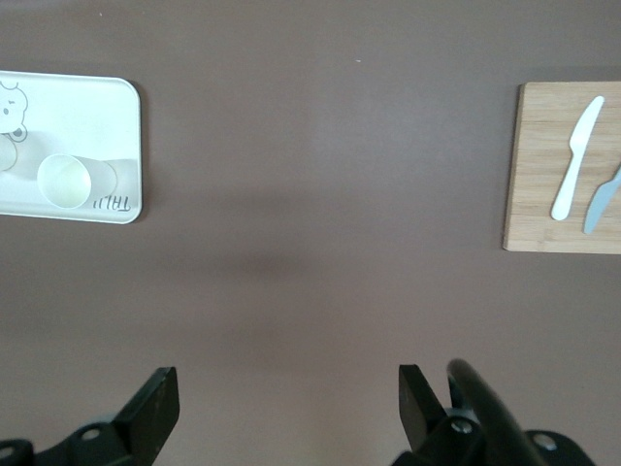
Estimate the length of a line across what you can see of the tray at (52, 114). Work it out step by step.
Physical span ≈ 22.0 cm
Edge pixels: (70, 76), (70, 218)
Span in pixels = 218 - 76 = 142 px
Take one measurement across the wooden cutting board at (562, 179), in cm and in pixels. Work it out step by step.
Physical span ≈ 23.9 cm
Edge pixels: (562, 83), (562, 251)
Span in pixels = 251 - 83 = 168 px
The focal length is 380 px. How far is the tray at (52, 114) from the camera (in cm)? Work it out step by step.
Depth = focal length × physical span / span in pixels = 380 × 22.0 / 142 = 58.9 cm
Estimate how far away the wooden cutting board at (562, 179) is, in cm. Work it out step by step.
Depth = focal length × physical span / span in pixels = 380 × 23.9 / 168 = 54.1 cm
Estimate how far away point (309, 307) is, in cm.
60.9
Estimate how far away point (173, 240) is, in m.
0.604
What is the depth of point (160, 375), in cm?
14.1
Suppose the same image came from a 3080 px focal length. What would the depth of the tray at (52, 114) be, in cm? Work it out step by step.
Depth = focal length × physical span / span in pixels = 3080 × 22.0 / 142 = 477.2 cm
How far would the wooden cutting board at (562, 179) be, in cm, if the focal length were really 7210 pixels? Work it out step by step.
Depth = focal length × physical span / span in pixels = 7210 × 23.9 / 168 = 1025.7 cm
